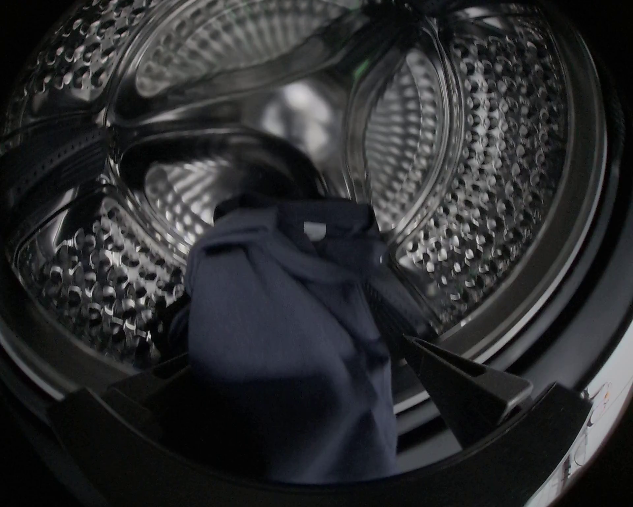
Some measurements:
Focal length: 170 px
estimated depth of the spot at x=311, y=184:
7.7 in
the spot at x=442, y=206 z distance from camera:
9.4 in
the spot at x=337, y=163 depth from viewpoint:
7.3 in
